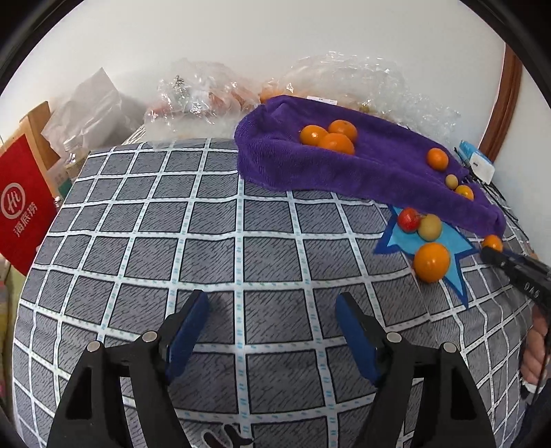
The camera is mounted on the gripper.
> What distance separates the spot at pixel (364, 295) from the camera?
0.124 m
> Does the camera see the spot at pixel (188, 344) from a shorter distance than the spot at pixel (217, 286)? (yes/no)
Yes
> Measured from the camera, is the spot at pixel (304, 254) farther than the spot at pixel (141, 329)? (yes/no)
Yes
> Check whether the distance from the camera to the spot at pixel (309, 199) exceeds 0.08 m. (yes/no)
Yes
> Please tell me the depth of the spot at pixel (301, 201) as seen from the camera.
0.178 m
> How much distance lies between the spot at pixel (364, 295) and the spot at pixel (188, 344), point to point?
0.107 m
